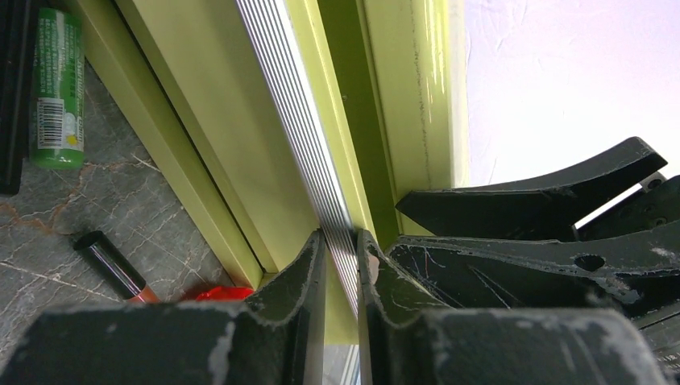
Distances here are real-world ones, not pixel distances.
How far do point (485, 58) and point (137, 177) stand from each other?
20.49 inches

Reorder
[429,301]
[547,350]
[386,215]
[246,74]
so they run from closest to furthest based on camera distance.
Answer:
[547,350] < [429,301] < [246,74] < [386,215]

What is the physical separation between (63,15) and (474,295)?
0.738 ft

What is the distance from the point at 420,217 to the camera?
202 millimetres

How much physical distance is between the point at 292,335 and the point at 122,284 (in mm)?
168

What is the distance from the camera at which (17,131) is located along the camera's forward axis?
0.115m

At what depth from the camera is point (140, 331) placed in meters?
0.032

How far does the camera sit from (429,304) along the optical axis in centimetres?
7.4

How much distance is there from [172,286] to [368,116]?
0.165 meters

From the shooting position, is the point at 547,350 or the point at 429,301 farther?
the point at 429,301

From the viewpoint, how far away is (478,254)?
14.7 cm

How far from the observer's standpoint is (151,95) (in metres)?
0.198

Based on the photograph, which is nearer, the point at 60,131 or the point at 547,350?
the point at 547,350

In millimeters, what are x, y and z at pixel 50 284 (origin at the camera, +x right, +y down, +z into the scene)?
(-129, 41, 156)

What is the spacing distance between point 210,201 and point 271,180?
0.115 metres

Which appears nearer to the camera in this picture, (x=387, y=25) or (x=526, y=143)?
(x=387, y=25)

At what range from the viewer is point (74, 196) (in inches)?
6.68

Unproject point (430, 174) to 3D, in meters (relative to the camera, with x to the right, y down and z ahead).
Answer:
(0.050, -0.010, 0.190)

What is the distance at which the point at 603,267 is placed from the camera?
0.410 feet

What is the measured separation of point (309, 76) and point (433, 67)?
0.247 feet

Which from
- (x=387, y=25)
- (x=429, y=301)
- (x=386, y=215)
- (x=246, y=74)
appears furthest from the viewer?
(x=386, y=215)

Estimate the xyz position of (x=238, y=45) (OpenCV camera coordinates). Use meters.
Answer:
(-0.032, -0.047, 0.111)

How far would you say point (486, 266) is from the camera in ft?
0.482
